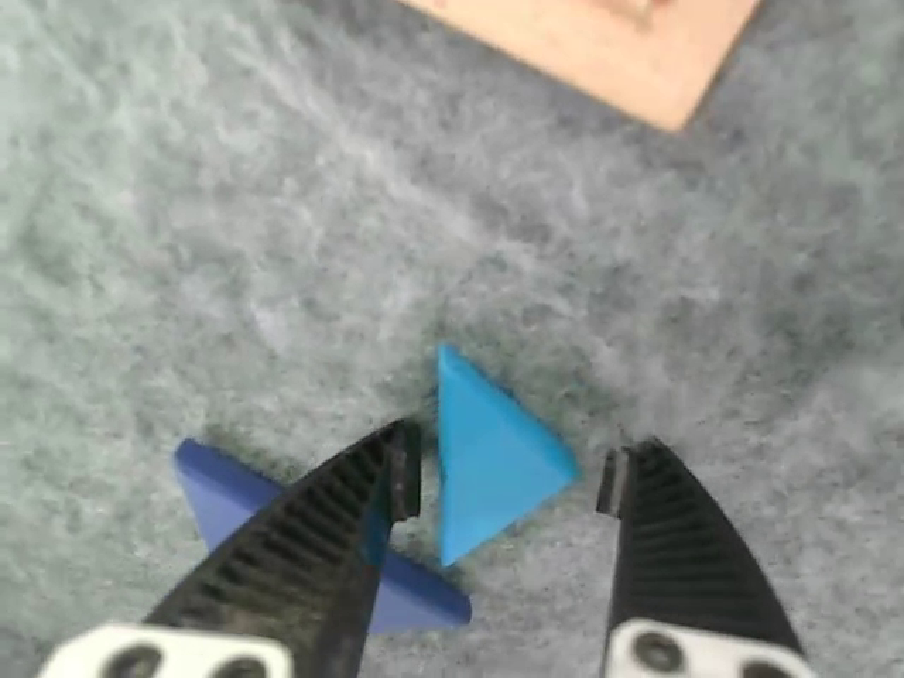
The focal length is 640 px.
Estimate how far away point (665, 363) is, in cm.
10.8
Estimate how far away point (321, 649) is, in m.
0.077
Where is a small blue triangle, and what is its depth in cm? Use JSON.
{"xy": [503, 462], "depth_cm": 11.1}
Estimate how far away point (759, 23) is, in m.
0.085
